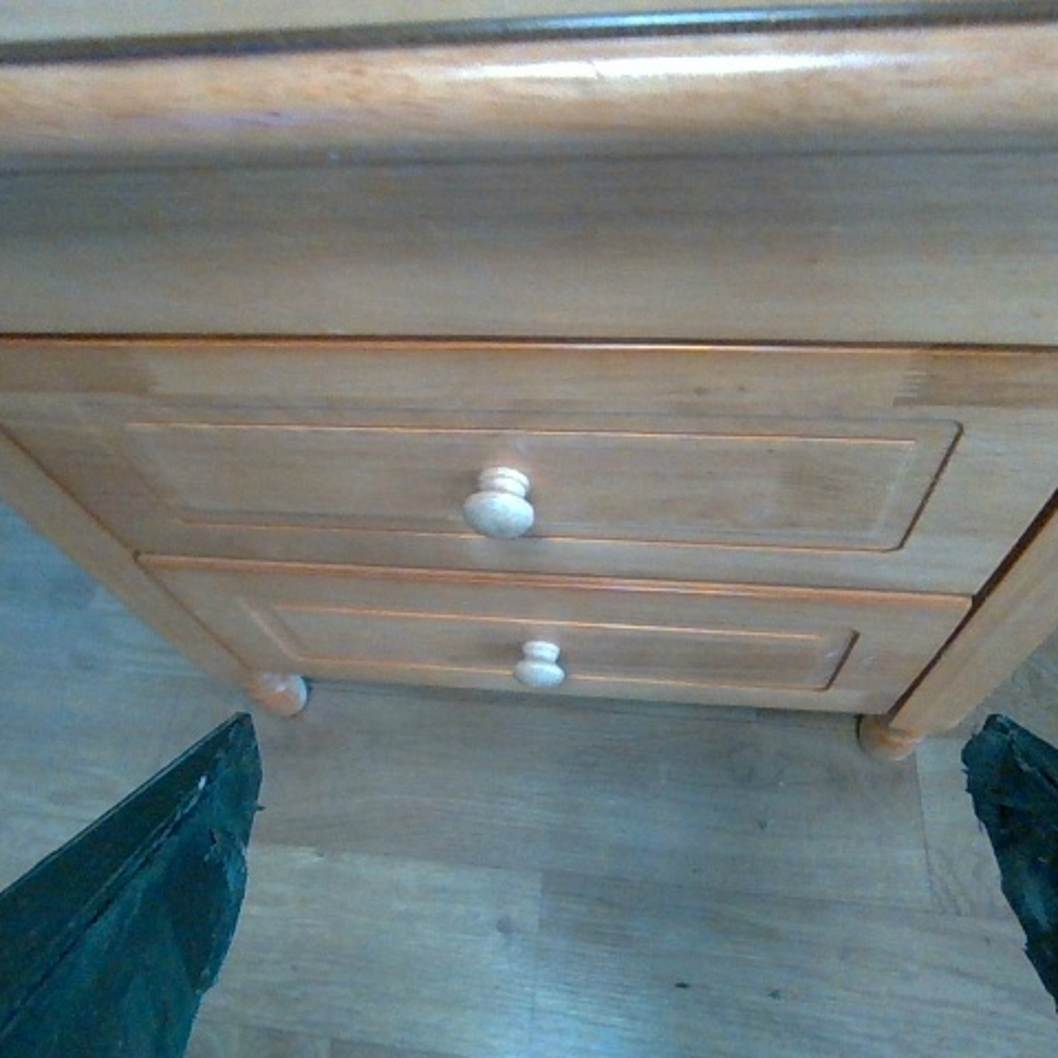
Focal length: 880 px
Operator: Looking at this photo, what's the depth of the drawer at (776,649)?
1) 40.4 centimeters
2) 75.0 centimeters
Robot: 1)
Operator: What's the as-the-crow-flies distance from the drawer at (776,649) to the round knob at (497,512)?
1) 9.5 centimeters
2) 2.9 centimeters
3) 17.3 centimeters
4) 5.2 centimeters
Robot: 3)
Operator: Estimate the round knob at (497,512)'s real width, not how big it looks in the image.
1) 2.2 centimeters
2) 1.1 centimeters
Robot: 1)
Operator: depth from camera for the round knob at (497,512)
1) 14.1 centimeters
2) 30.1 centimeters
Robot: 2)
